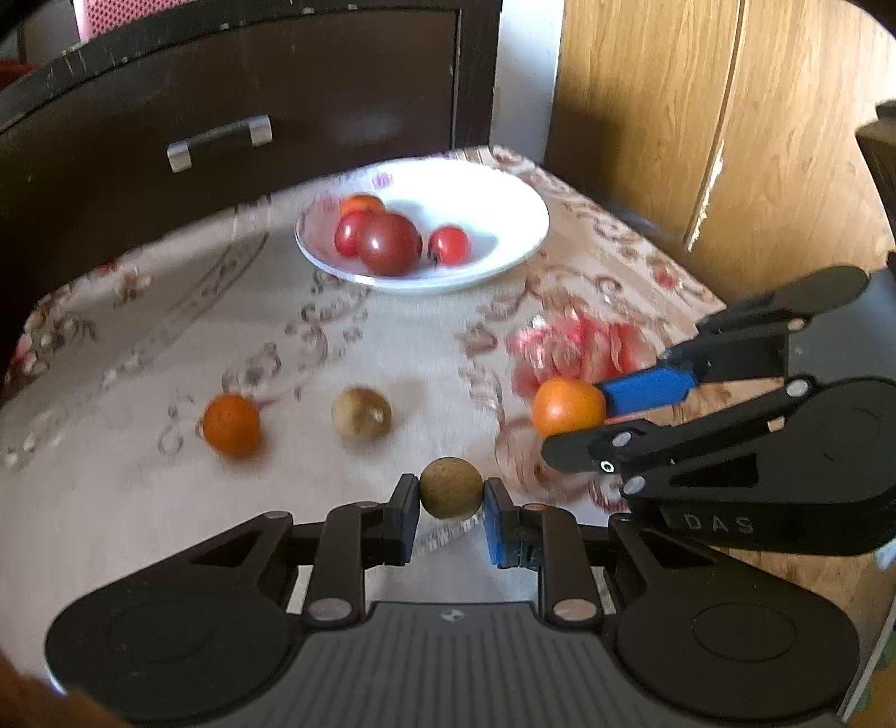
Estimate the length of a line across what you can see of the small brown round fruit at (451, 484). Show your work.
Actual span ≈ 2.2 cm
Edge pixels: (451, 457), (451, 518)
Span in the image = 518 − 457 = 61 px
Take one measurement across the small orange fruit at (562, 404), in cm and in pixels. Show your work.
Actual span ≈ 3.3 cm
Edge pixels: (532, 411), (604, 396)
Span in the image = √((604 − 532)² + (411 − 396)²) = 74 px
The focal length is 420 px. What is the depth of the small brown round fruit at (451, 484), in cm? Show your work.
Distance from the camera = focal length × actual span / span in the image = 420 × 2.2 / 61 = 15.1 cm
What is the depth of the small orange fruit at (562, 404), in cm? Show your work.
Distance from the camera = focal length × actual span / span in the image = 420 × 3.3 / 74 = 18.7 cm
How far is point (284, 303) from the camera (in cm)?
26.5
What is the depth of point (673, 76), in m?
0.506
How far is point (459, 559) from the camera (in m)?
0.168
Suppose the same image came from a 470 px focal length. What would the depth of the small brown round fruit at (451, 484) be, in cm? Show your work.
Distance from the camera = focal length × actual span / span in the image = 470 × 2.2 / 61 = 17.0 cm
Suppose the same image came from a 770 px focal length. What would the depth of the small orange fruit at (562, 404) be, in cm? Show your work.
Distance from the camera = focal length × actual span / span in the image = 770 × 3.3 / 74 = 34.3 cm
